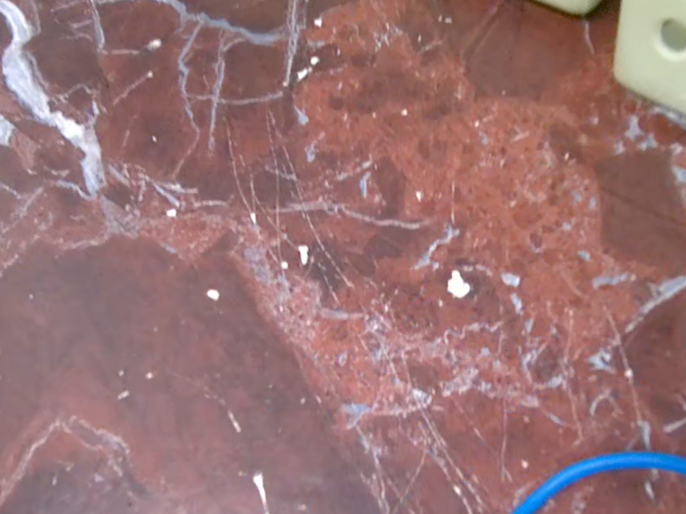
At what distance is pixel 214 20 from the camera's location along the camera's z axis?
20.1 cm

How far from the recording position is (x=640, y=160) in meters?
0.128

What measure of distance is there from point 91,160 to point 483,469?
14.9 centimetres

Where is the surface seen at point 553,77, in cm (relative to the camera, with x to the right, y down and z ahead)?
(5.9, -4.6, 14.8)

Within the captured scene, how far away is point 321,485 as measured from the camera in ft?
0.382

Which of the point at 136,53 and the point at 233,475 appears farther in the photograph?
the point at 136,53

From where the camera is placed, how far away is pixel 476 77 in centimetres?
15.6

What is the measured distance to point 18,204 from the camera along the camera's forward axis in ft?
0.611

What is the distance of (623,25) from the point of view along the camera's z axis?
123 millimetres

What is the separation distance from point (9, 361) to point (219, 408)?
0.212 feet

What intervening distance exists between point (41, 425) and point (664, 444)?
0.488 ft

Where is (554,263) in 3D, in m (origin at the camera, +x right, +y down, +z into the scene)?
(0.051, 0.002, 0.123)

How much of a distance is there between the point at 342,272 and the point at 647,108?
89mm

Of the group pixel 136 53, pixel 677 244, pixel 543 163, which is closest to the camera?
pixel 677 244

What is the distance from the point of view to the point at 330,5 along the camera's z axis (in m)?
0.188

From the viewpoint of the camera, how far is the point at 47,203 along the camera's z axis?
7.20 inches

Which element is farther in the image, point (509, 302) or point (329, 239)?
point (329, 239)

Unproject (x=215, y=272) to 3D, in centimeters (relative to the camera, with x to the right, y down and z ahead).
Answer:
(-3.3, 0.5, 15.2)

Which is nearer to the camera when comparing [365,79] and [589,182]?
[589,182]

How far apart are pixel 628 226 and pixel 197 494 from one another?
4.59 inches

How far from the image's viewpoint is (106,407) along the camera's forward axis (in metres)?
0.143

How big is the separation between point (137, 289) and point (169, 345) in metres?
0.021

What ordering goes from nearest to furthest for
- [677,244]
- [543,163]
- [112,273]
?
[677,244], [543,163], [112,273]
